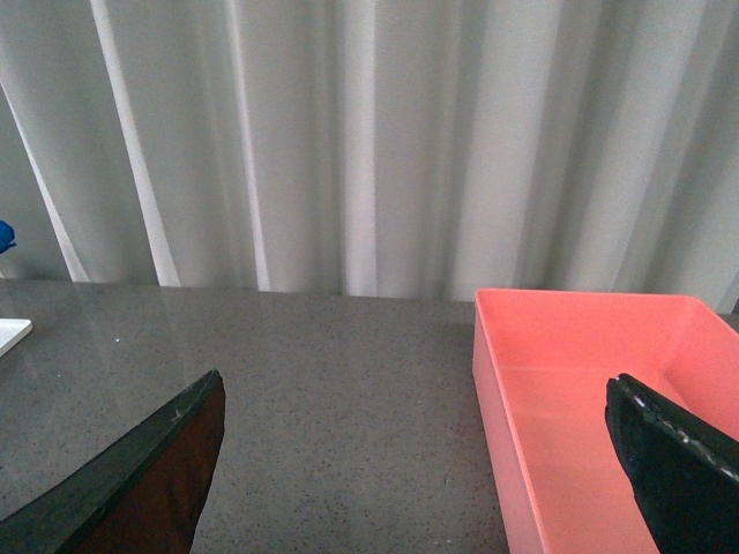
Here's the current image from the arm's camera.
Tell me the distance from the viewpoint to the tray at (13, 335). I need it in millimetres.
The camera is 597 millimetres from the tray at (13, 335).
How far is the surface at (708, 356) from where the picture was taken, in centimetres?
The depth is 47.4 centimetres.
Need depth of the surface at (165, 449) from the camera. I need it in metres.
Depth: 0.077 metres.
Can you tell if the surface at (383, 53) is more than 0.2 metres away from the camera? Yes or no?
yes
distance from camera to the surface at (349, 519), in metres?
About 0.379 metres from the camera.
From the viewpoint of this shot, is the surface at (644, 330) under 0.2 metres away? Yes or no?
no
